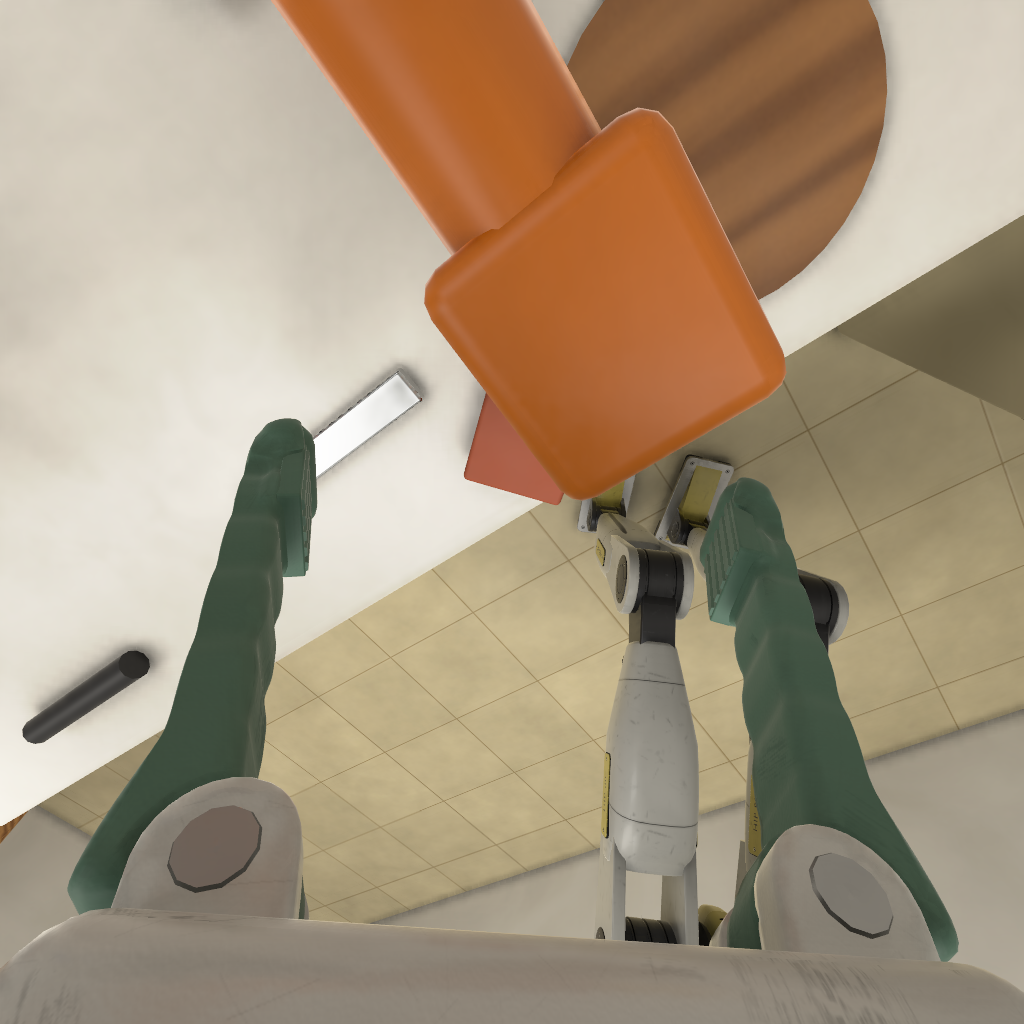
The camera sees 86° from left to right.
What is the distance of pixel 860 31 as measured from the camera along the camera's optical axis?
0.506 ft

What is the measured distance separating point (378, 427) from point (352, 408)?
0.01 meters

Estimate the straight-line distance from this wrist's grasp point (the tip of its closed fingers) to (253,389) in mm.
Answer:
124

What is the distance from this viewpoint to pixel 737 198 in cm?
17.6

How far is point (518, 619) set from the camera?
1460 millimetres

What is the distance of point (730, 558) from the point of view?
14.8cm

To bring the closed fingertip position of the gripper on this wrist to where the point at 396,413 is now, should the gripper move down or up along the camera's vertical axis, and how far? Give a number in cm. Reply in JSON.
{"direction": "up", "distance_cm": 3.3}

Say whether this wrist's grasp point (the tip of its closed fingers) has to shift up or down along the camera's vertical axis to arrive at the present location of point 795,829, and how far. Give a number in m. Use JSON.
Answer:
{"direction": "down", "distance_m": 0.049}

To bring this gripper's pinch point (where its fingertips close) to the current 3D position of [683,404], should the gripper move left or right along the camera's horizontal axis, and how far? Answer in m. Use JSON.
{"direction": "right", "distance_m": 0.018}

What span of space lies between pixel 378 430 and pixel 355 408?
0.01 meters

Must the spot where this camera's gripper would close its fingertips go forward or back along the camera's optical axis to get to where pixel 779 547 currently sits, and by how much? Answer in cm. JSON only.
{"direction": "back", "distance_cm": 3.0}

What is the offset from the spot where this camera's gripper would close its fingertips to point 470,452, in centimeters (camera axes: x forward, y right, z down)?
(3.2, -1.8, -1.7)

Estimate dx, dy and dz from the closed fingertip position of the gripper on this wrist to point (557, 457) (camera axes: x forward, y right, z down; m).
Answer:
(-0.107, 0.004, -0.001)

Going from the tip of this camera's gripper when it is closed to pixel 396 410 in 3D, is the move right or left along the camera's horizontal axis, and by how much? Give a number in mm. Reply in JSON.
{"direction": "left", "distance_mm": 47}

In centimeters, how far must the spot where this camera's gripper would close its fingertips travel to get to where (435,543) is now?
8.8

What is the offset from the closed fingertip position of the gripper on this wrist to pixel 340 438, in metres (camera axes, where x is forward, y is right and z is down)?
(0.047, -0.072, -0.024)

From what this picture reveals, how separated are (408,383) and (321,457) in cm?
5.1

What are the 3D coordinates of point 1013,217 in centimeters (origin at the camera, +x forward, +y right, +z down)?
(18.1, 16.6, -9.7)

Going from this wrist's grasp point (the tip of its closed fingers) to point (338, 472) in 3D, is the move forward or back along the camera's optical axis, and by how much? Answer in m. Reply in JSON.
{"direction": "forward", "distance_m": 0.062}

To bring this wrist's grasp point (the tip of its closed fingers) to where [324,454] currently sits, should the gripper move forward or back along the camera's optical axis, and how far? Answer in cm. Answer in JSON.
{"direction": "forward", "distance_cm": 5.1}
